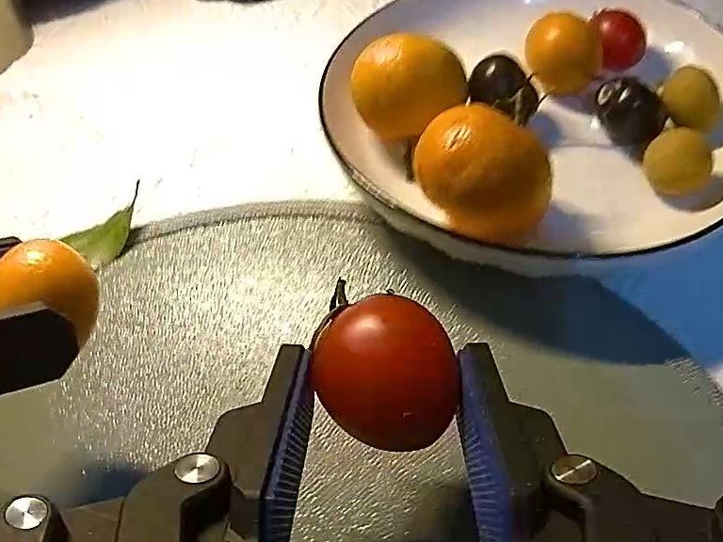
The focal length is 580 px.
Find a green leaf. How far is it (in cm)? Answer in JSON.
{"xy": [99, 244], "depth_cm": 21.1}
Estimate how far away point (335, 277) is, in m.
0.191
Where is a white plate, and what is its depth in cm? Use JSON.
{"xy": [606, 215], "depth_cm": 19.0}
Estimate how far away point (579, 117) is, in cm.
22.5
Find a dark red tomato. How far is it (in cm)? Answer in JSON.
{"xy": [381, 363], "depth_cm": 10.8}
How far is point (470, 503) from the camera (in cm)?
13.5
